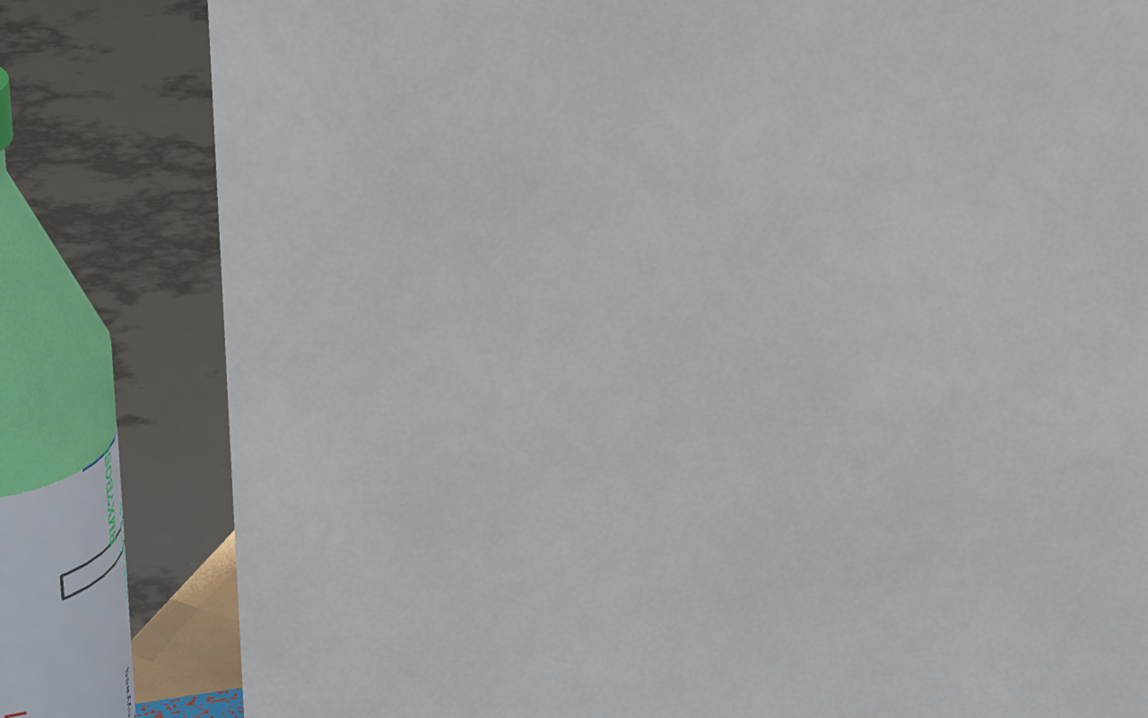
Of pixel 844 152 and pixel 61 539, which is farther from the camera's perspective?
pixel 61 539

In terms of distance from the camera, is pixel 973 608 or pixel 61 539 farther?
pixel 61 539

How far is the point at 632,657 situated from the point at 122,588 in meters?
0.295

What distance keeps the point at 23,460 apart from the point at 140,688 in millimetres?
184

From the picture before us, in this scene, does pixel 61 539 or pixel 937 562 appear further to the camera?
pixel 61 539

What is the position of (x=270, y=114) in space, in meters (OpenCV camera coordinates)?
(-0.043, -0.034, 0.532)

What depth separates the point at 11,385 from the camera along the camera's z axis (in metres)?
0.797

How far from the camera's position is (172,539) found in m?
2.431

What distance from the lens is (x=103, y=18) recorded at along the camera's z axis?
3326 mm

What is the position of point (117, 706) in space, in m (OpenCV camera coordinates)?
(-0.102, 0.078, 0.848)

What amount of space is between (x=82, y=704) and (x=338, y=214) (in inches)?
12.67

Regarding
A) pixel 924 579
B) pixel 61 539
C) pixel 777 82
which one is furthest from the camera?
pixel 61 539

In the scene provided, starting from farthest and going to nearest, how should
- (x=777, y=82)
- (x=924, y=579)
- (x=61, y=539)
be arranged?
(x=61, y=539) → (x=924, y=579) → (x=777, y=82)

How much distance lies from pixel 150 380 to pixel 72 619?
1832 millimetres

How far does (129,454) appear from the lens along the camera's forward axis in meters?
2.543

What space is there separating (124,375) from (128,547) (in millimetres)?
261

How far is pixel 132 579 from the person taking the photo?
93.80 inches

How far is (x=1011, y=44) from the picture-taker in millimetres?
530

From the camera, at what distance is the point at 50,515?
81.2cm

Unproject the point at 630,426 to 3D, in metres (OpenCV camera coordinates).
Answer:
(0.008, 0.010, 0.554)

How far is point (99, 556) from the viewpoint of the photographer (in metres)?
0.828

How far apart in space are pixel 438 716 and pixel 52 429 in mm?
252

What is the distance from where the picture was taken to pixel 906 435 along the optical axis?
21.86 inches
